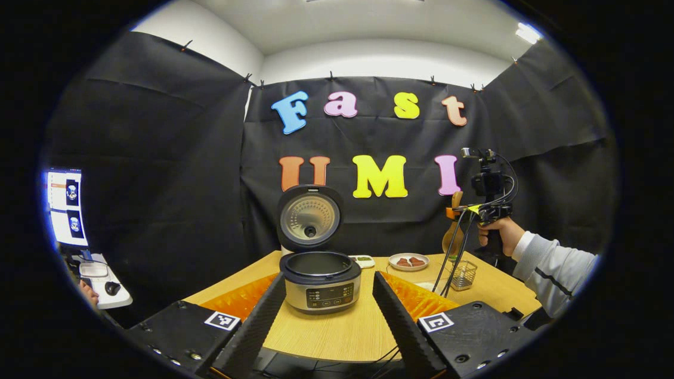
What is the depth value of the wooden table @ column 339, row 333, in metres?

0.332 metres.

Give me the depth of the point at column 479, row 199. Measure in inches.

41.3 inches.

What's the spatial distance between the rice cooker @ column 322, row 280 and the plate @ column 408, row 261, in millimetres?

622 millimetres.

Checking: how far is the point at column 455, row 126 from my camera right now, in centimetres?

111.4 centimetres.

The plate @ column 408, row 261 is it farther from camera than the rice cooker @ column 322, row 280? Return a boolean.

True

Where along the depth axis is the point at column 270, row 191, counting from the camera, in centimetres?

117.1 centimetres.

